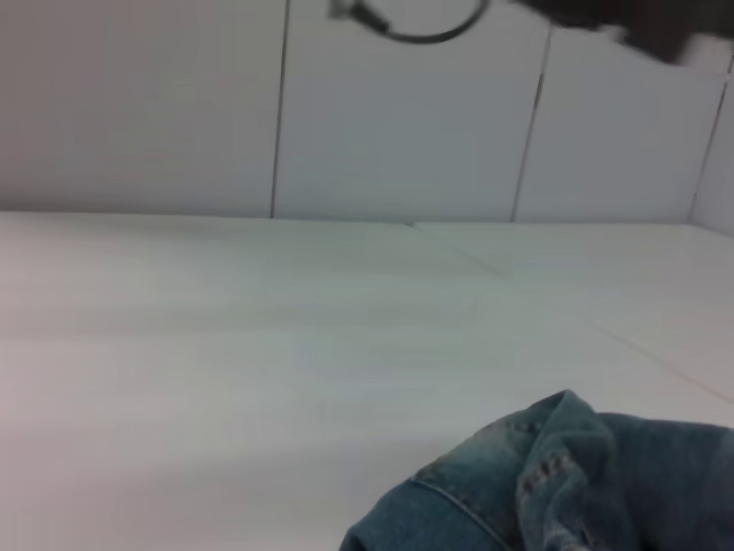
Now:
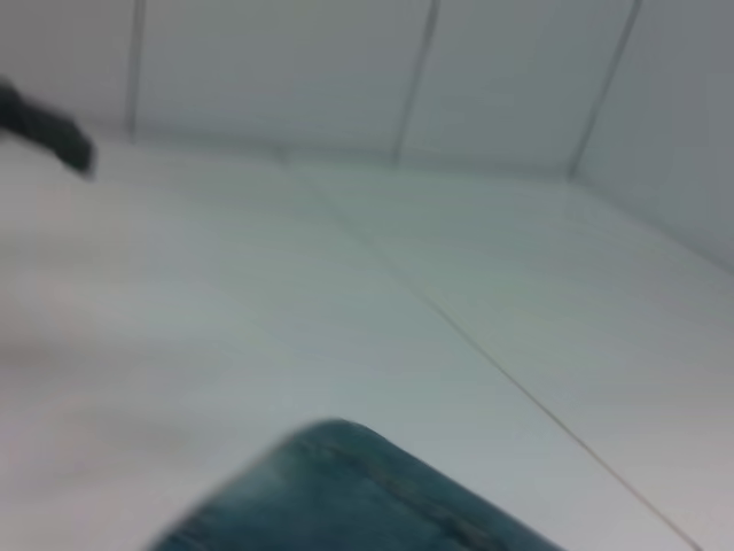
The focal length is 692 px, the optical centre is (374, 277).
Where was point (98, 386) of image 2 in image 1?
[301, 394]
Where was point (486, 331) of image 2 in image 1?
[654, 345]
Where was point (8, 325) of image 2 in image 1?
[208, 350]
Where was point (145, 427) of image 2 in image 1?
[354, 426]
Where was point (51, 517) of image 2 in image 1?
[293, 497]
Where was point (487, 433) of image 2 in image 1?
hidden
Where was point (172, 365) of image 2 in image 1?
[362, 377]
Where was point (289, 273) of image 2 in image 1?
[443, 304]
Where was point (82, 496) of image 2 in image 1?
[316, 481]
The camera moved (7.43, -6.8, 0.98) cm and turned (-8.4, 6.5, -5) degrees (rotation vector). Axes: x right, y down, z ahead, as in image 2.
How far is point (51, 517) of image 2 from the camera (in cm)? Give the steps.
In image 1: (293, 497)
Lens distortion: small
Without the rotation = (293, 497) rotated by (8.4, -6.5, 5) degrees = (202, 382)
Disparity in x = 202 − 51 = 151 px
Pixels from centre = 202 − 374 = -172 px
Depth = (focal length × move right − pixels from centre × move ahead) / disparity = (692 × 7.43 − (-172) × 0.98) / 151 = (5141.56 − (-168.56)) / 151 = 5310.12 / 151 = 35.2 cm
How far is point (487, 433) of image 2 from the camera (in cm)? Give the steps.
In image 1: hidden, so can't triangulate
Estimated depth ≈ 52.2 cm
